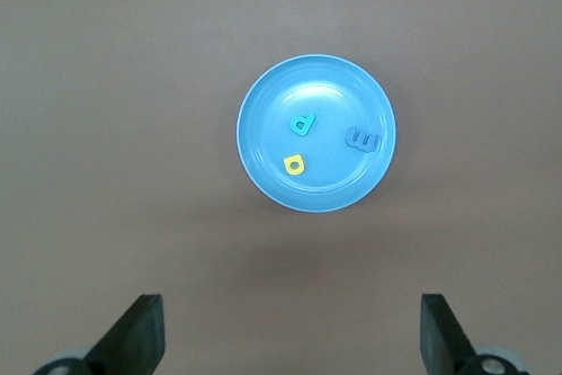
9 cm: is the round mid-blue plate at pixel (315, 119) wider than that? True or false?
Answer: true
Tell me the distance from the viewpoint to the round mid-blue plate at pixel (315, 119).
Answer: Roughly 56.0 cm from the viewpoint.
